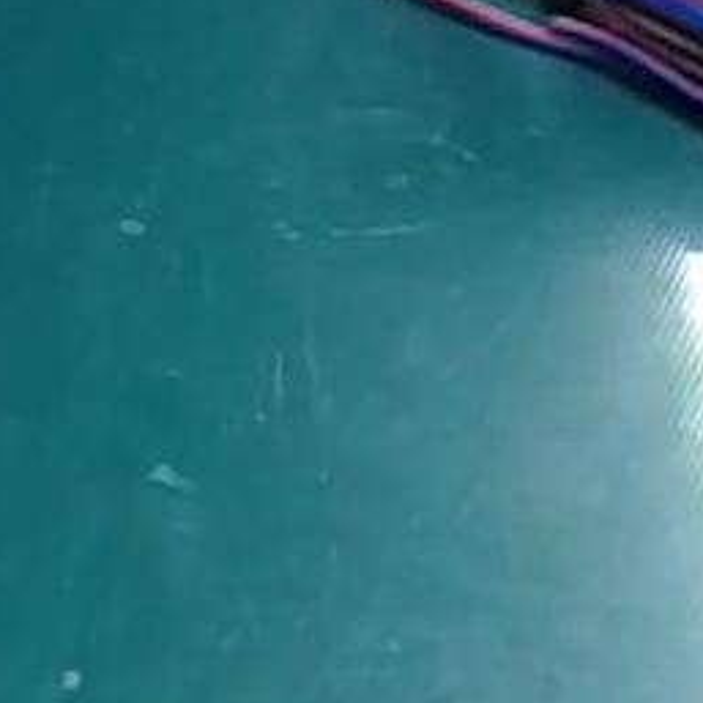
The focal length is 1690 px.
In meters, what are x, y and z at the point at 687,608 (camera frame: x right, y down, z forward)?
(0.052, 0.040, 0.260)

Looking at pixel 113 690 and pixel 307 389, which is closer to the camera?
pixel 113 690

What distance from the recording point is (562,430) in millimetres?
281

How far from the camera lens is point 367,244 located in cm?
31.0

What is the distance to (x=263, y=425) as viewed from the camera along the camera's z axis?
0.281m

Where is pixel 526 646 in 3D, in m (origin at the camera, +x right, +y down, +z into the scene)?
(0.026, 0.044, 0.253)

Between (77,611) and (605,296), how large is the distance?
110 mm

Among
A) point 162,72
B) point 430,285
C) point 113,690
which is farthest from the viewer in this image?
point 162,72

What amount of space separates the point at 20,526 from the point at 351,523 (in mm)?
52

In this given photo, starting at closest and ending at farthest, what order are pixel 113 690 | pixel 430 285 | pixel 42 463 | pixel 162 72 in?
pixel 113 690, pixel 42 463, pixel 430 285, pixel 162 72

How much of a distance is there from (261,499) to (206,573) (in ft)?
0.055

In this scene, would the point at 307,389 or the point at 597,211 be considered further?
the point at 597,211

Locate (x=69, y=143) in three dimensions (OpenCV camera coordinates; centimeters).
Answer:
(-5.3, -3.9, 32.0)

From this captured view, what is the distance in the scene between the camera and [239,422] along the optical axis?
0.281 metres

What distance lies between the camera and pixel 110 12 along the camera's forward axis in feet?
1.156

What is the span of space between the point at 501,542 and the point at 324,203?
0.081 meters

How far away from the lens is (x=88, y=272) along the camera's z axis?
30.0 cm

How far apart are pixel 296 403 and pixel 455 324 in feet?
0.108

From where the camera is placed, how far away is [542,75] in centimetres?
33.8

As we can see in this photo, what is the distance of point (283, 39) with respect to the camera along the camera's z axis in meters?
0.339

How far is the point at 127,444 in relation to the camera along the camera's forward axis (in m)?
0.275

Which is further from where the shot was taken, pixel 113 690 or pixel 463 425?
pixel 463 425

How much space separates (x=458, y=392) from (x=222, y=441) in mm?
41
